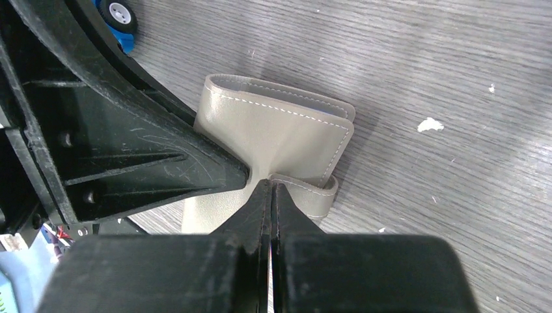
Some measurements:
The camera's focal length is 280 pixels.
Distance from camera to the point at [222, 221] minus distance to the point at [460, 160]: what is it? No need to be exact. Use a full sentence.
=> The additional distance from the camera to the point at [222, 221], beyond the point at [460, 160], is 3 centimeters.
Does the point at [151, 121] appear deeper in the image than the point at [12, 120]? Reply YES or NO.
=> YES
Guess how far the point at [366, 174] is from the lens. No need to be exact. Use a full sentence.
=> The distance from the camera to the point at [366, 174] is 15 centimeters.
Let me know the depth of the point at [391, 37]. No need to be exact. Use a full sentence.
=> The z-distance from the camera to the point at [391, 37] is 13 centimeters.
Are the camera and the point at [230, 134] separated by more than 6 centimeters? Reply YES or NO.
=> YES
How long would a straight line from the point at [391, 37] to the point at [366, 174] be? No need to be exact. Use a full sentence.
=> A string stretched from the point at [391, 37] to the point at [366, 174] would measure 7 centimeters.
